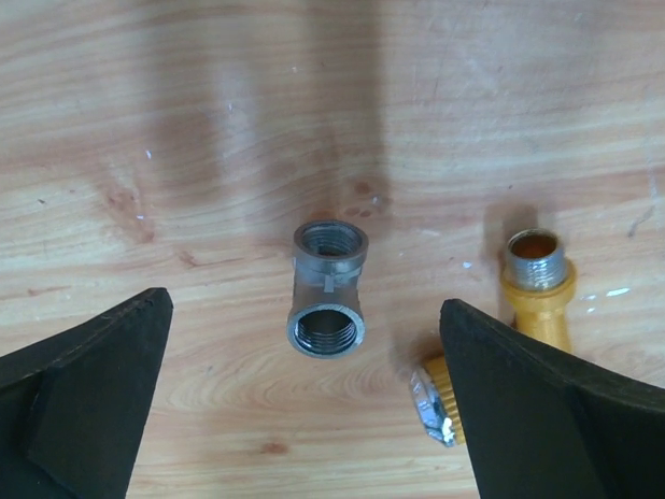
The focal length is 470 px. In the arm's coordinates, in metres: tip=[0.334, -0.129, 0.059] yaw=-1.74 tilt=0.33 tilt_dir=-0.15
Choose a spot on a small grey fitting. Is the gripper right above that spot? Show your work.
Small grey fitting: pixel (325, 329)
Going straight down, the gripper lands at: (304, 302)
Gap right in the picture ≈ 0.007 m
Gap up in the picture ≈ -0.013 m
Picture right, in the arm's axes = (cos(yaw), sin(yaw)) = (cos(-1.74), sin(-1.74)) = (-0.168, -0.986)
Picture up, in the arm's axes = (-sin(yaw), cos(yaw)) = (0.986, -0.168)
Move = gap right * picture right + gap up * picture up = 0.007 * (-0.168, -0.986) + (-0.013) * (0.986, -0.168) = (-0.014, -0.005) m
New position = tip + move = (0.334, -0.129) + (-0.014, -0.005) = (0.320, -0.134) m
Length of the move = sqrt((-0.014)^2 + (-0.005)^2) = 0.015 m
Lined up (within 0.02 m)? 0.015 < 0.02, so yes
